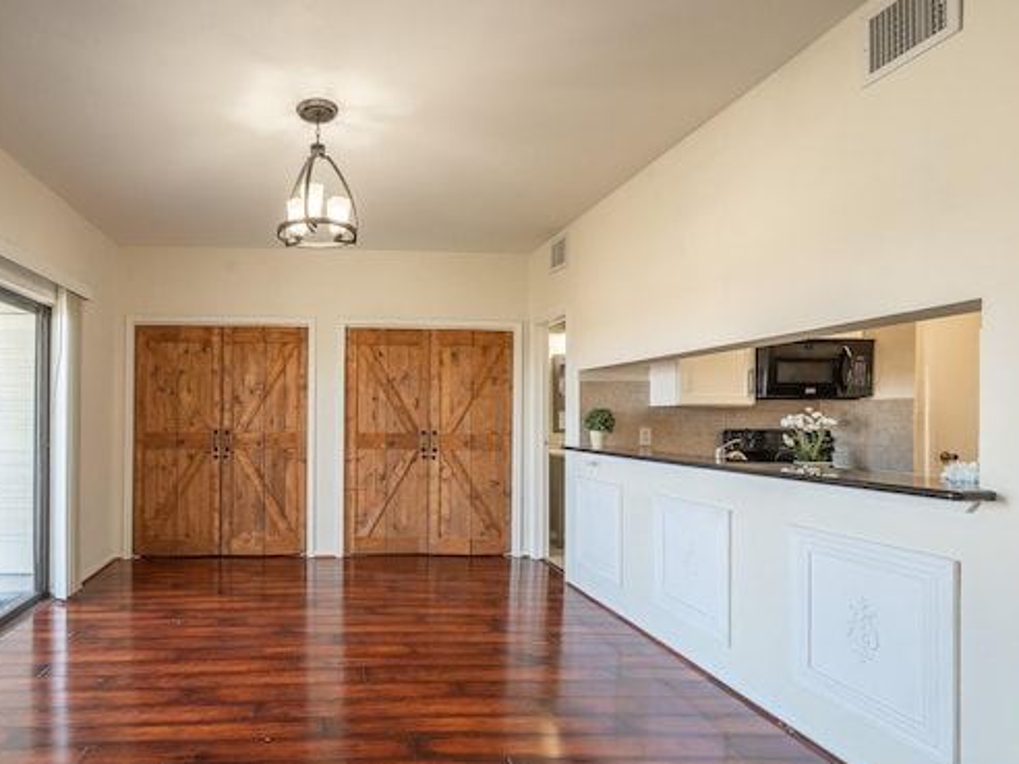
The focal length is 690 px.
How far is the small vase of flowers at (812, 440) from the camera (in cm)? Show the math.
Edges: (808, 407), (808, 465)
True span ≈ 25.5 cm
Span in pixels = 465 - 407 = 58 px
Distance = focal length · true span / span in pixels = 690 · 25.5 / 58 = 303.4 cm
